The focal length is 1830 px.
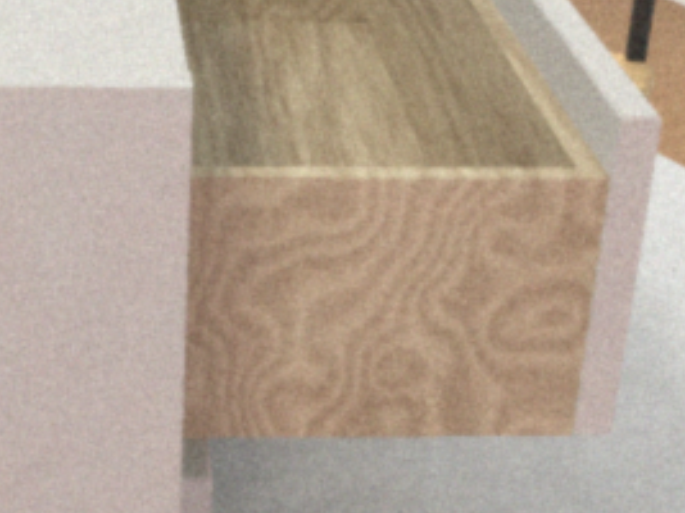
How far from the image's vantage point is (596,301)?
569 mm

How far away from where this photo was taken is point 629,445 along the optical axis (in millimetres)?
859

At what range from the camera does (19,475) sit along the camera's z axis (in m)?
0.55

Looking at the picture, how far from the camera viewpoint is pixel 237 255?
54.8 centimetres

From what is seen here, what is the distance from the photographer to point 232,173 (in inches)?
21.28

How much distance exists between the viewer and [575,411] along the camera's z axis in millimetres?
587

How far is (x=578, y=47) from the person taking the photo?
1.966ft
